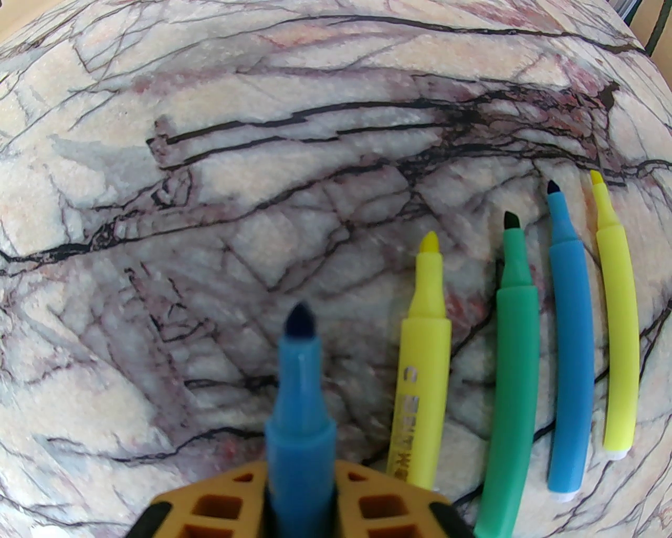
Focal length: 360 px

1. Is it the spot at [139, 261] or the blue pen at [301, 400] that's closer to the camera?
Closer: the blue pen at [301, 400]
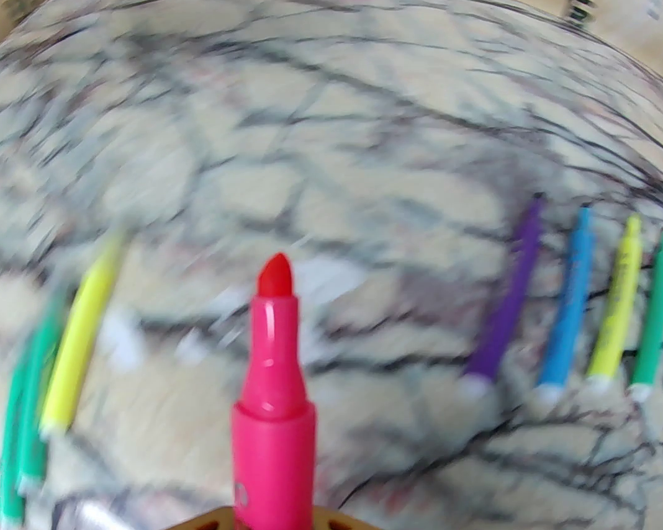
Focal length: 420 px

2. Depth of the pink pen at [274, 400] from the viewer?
It's about 6.2 centimeters away.
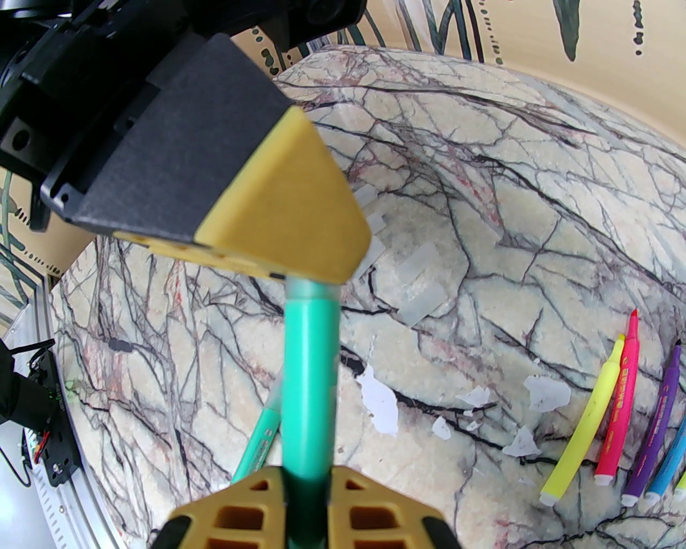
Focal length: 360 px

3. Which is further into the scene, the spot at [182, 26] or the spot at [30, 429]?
The spot at [30, 429] is the farther one.
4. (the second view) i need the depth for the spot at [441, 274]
Roughly 20.8 centimeters.
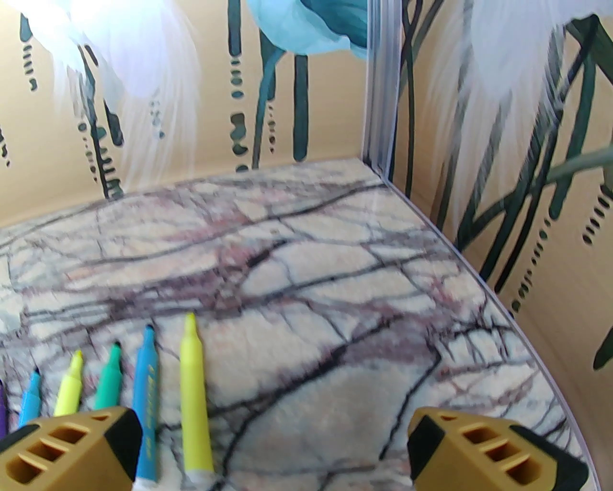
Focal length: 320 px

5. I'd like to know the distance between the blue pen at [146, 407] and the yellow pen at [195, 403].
3.1 centimeters
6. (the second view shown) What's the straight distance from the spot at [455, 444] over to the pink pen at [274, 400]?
14.3 centimeters or so.
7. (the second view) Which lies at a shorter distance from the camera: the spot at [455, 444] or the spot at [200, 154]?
Should be the spot at [455, 444].
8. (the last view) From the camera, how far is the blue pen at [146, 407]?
About 16.2 centimeters from the camera.
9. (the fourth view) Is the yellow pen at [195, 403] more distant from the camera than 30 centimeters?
Nope
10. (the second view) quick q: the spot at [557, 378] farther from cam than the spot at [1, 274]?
Nope
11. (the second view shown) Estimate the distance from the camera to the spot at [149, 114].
Roughly 27.0 centimeters from the viewpoint.
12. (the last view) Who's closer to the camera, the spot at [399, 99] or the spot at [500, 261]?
The closer one is the spot at [500, 261].
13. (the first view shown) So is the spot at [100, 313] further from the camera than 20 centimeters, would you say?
Nope
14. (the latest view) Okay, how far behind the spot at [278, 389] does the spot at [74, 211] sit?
The spot at [74, 211] sits 18.2 centimeters further back.
